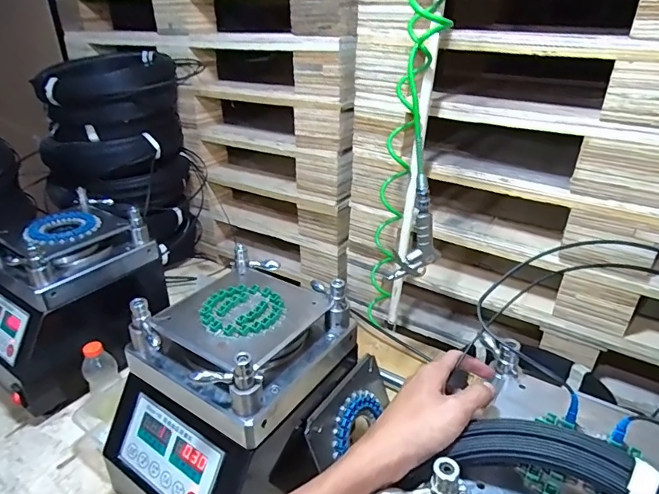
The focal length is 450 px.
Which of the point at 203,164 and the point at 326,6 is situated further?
the point at 203,164

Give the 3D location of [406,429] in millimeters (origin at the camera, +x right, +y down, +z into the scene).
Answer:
(62, 147, 360)

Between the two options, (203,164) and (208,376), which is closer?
(208,376)

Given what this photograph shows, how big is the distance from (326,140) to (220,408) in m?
0.70

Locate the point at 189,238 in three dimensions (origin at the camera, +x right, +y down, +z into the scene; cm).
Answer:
(-40.1, -2.3, 127.7)

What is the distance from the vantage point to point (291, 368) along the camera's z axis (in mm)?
536

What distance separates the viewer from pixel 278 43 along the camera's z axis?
3.280 ft

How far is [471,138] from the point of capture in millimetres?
1101

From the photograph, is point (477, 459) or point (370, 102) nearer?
point (477, 459)

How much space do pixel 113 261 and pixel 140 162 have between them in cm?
39.6

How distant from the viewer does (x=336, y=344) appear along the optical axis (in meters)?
0.58

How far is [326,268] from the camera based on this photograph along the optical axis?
1210mm

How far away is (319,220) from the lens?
1.15 metres

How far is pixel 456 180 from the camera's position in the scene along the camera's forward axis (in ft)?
2.85

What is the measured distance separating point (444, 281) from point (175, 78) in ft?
2.73

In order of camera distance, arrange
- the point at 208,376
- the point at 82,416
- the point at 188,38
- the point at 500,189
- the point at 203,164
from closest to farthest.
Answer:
the point at 208,376
the point at 82,416
the point at 500,189
the point at 188,38
the point at 203,164

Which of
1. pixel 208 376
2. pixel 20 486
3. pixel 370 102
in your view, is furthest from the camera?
pixel 370 102

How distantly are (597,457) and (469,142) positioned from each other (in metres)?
0.89

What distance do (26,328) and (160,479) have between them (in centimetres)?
35.6

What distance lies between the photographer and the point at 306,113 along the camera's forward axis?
1029 mm

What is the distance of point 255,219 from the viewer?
1.26 m

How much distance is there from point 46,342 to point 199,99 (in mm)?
708

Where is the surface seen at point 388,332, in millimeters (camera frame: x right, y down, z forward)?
(130, 190, 992)
